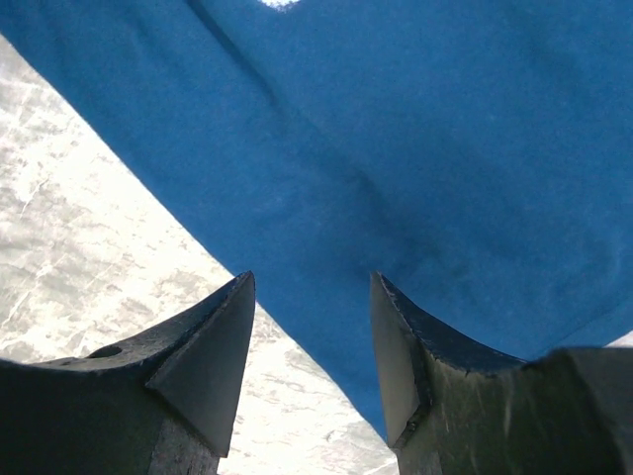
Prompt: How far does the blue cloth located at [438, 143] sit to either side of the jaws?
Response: 62 mm right

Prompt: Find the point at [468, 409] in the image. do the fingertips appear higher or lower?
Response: higher

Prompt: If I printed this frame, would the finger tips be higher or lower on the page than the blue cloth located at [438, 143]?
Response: lower

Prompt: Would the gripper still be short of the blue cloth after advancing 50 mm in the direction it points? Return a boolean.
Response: true

